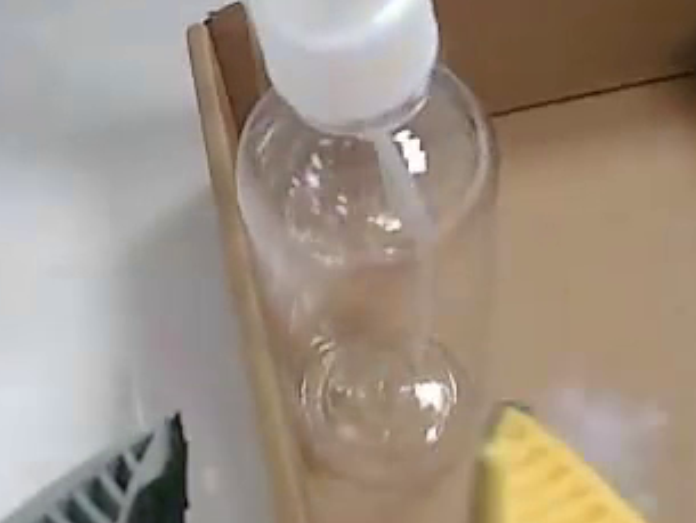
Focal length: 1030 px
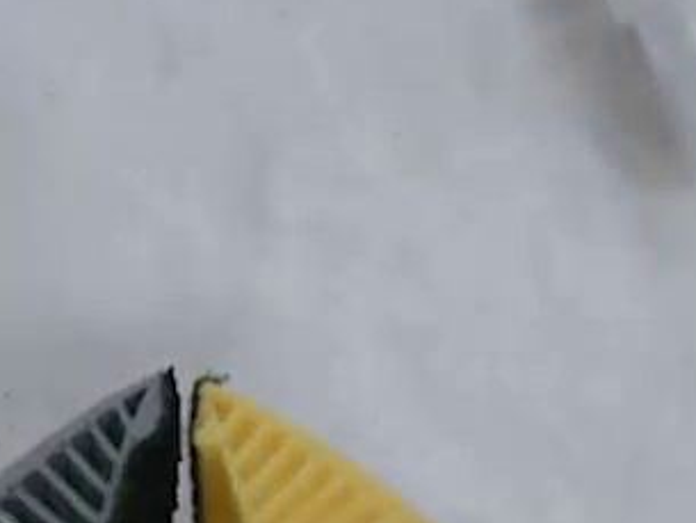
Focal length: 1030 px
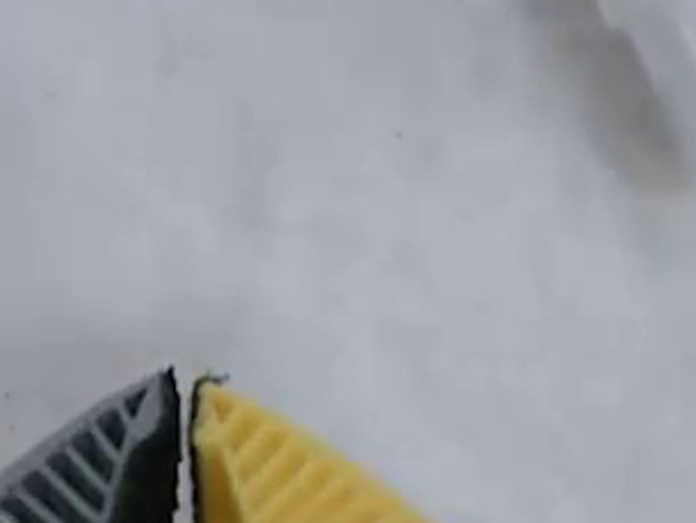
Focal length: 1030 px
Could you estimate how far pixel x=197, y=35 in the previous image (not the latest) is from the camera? 16.0 centimetres.
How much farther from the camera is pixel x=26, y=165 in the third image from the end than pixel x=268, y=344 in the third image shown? 16.2 centimetres.
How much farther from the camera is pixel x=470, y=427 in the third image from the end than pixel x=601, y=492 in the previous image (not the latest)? 11.1 centimetres.
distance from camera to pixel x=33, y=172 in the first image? 31.6 centimetres.
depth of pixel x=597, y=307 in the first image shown 27.0 centimetres.
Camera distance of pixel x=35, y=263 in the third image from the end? 29.5 centimetres.
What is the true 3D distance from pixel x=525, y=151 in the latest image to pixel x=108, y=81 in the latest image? 6.7 centimetres.
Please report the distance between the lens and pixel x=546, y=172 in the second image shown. 14.7 centimetres.
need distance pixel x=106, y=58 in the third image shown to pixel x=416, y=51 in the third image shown 5.1 centimetres.
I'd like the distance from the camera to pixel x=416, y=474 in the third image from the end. 25.0 centimetres.
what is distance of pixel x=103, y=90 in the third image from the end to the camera 33.4 centimetres.
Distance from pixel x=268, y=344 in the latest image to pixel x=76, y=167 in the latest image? 4.3 centimetres.
